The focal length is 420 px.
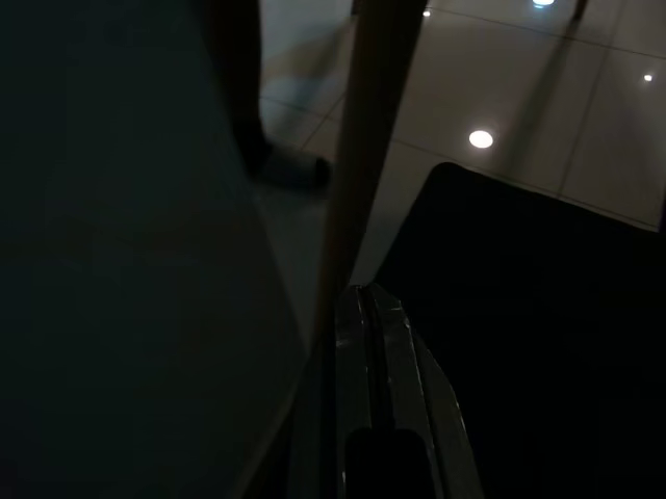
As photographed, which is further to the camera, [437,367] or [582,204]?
[582,204]

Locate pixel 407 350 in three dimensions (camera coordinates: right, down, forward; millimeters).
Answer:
(14, 20, 81)

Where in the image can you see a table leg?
(364, 155)

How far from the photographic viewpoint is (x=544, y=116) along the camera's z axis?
1012 millimetres

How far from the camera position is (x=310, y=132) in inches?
40.06

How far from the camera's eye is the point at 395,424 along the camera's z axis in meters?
0.069

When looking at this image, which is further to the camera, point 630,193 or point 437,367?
point 630,193

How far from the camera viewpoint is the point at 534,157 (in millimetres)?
945

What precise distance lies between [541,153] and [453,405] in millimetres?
1014

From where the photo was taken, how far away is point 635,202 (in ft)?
2.843

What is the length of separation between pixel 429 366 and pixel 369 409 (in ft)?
0.048

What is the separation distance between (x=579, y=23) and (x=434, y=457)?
148.8cm

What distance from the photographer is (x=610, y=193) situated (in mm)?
880

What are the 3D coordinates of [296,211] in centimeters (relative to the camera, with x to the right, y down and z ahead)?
(-8.6, -7.8, 92.2)

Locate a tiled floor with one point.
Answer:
[500,95]

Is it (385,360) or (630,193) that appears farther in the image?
(630,193)

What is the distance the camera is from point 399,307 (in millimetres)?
92

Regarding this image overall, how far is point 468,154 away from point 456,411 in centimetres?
96.1

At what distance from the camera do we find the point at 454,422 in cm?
7.1
